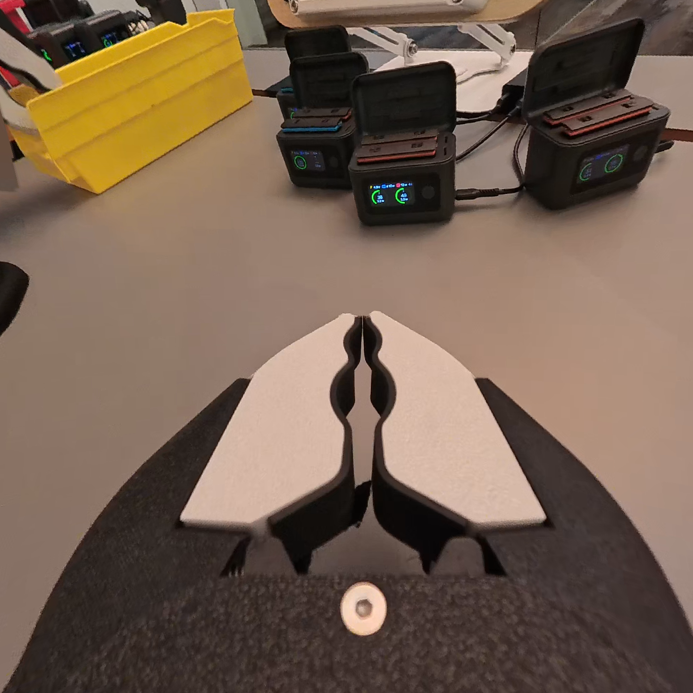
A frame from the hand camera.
Prompt: I'm trying to tell which is farther from the camera, the surface at (636,256) or the surface at (473,101). Reply in plain English.
Response: The surface at (473,101) is the farther one.

Prompt: Okay, the surface at (326,302) versus the surface at (36,576): which one's closer to the camera? Reply in plain English.
Response: It's the surface at (36,576).

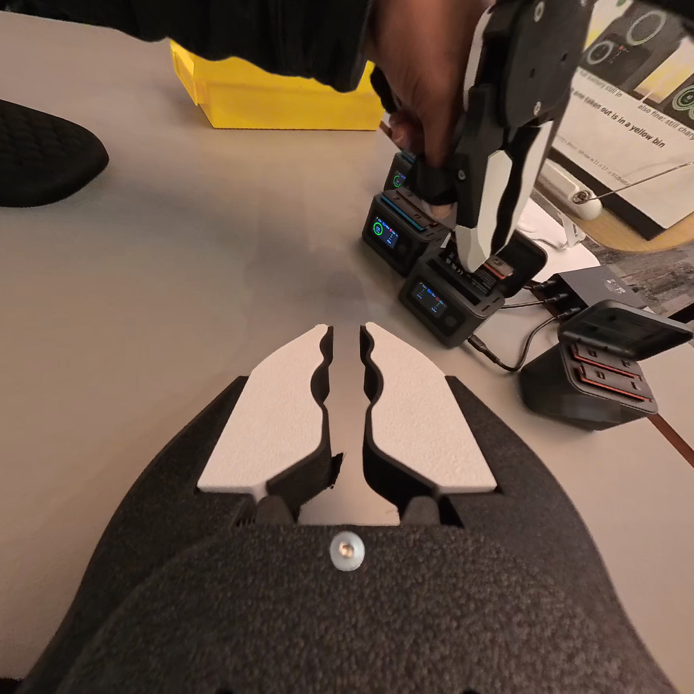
Prompt: I'm trying to tell which is farther from the camera, the surface at (105,282) or the surface at (12,675). Reply in plain English.
Response: The surface at (105,282) is the farther one.

Prompt: Okay, the surface at (683,256) versus the surface at (20,564): which one's closer to the camera? Reply in plain English.
Response: It's the surface at (20,564).

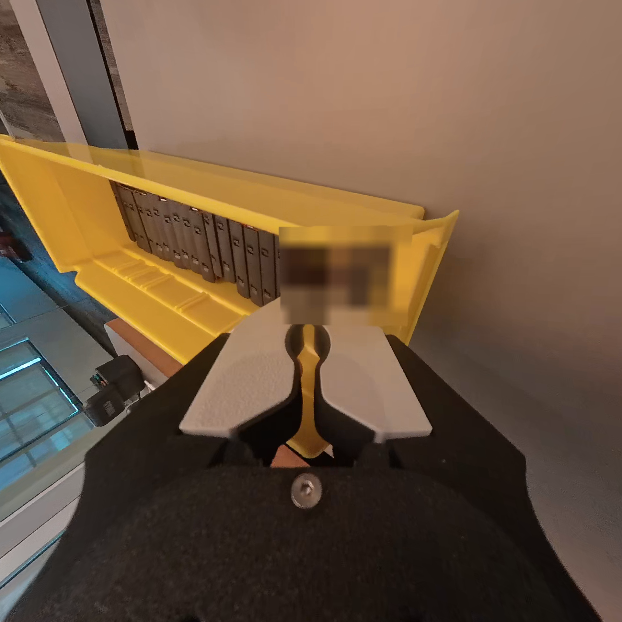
Prompt: I'm trying to tell which is farther from the camera, the surface at (554,420) or the surface at (317,205). Reply in plain English.
Response: The surface at (554,420) is the farther one.

Prompt: Okay, the surface at (43,500) versus the surface at (601,592): which one's closer to the camera? Reply in plain English.
Response: It's the surface at (601,592).

